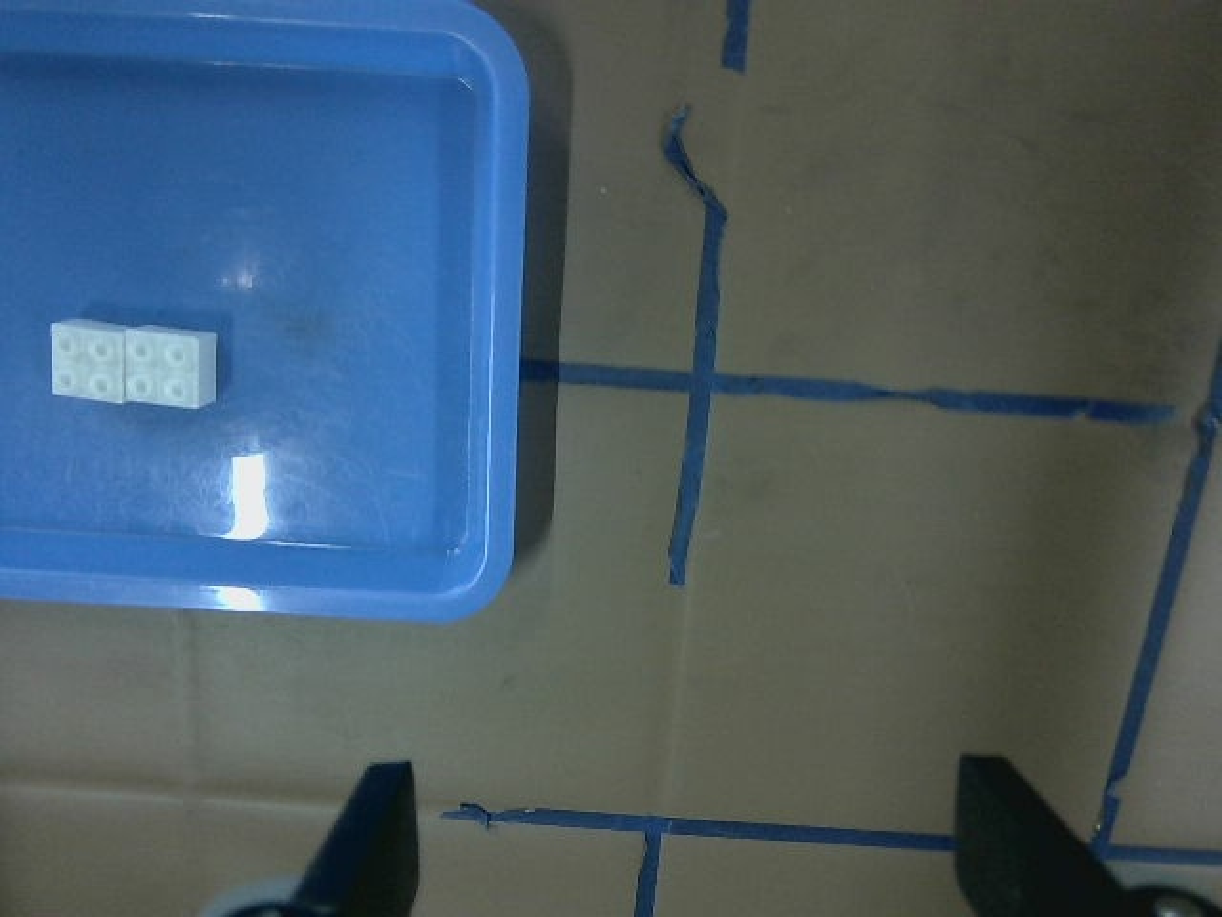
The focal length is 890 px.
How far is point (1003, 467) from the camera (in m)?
0.417
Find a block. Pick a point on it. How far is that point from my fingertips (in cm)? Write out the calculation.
Where the fingertips would meet: pixel (680, 778), depth ≈ 16.0 cm
Block: pixel (86, 348), depth ≈ 38.8 cm
Ahead = object depth - fingertip depth = 38.8 - 16.0 = 22.8 cm
Right of the fingertips ≈ -24.3 cm
Down from the fingertips ≈ -10.6 cm
Straight-line distance = sqrt(ahead^2 + right^2 + down^2) = sqrt(22.8^2 + (-24.3)^2 + (-10.6)^2) = 35.0 cm
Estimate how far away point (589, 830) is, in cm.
47.2
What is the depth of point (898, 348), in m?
0.404
